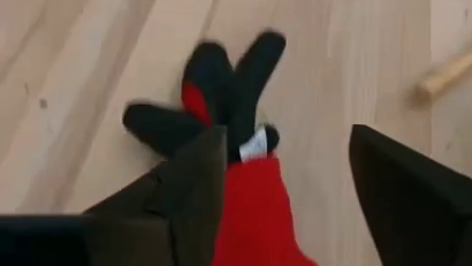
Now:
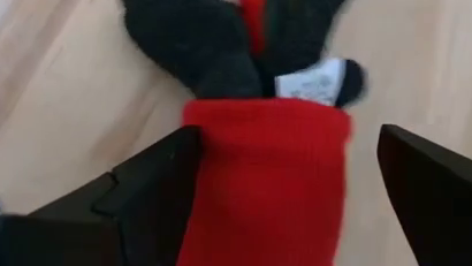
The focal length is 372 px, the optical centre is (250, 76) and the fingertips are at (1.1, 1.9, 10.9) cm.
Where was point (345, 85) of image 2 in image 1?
[268, 141]
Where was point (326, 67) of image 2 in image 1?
[258, 134]
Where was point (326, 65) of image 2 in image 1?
[258, 133]
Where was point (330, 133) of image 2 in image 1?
[270, 171]
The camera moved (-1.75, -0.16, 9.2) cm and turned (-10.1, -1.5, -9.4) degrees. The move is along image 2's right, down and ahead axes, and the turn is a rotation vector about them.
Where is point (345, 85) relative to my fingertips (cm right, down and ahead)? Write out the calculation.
Same point in image 1: (268, 141)
Lens distortion: small
Corrected for the turn = (268, 141) rotated by (10.1, 1.5, 9.4) degrees = (272, 78)
Parallax in x = 272 − 345 = -73 px
Pixels from centre = 272 − 250 = 22 px
Depth = (focal length × move right − pixels from centre × move ahead) ÷ parallax = (372 × (-1.75) − 22 × 9.2) ÷ (-73) = (-651 − 202.4) ÷ (-73) = -853.4 ÷ (-73) = 11.7 cm
Right of the camera = (x − centre x) × depth ÷ focal length = (345 − 250) × 11.7 ÷ 372 = 3.0 cm
Down from the camera = (y − centre y) × depth ÷ focal length = (85 − 76) × 11.7 ÷ 372 = 0.3 cm
Offset = (right, down, depth) − fingertips = (3.0, 0.3, 11.7) − (1.1, 1.9, 10.9) = (1.9, -1.6, 0.8) cm
Between the fingers? maybe
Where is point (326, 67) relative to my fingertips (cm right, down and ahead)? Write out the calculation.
Same point in image 1: (258, 134)
Lens distortion: small
Corrected for the turn = (258, 134) rotated by (10.1, 1.5, 9.4) degrees = (263, 70)
Parallax in x = 263 − 326 = -63 px
Pixels from centre = 263 − 250 = 13 px
Depth = (focal length × move right − pixels from centre × move ahead) ÷ parallax = (372 × (-1.75) − 13 × 9.2) ÷ (-63) = (-651 − 119.6) ÷ (-63) = -770.6 ÷ (-63) = 12.2 cm
Right of the camera = (x − centre x) × depth ÷ focal length = (326 − 250) × 12.2 ÷ 372 = 2.5 cm
Down from the camera = (y − centre y) × depth ÷ focal length = (67 − 76) × 12.2 ÷ 372 = -0.3 cm
Offset = (right, down, depth) − fingertips = (2.5, -0.3, 12.2) − (1.1, 1.9, 10.9) = (1.4, -2.2, 1.3) cm
Between the fingers? no
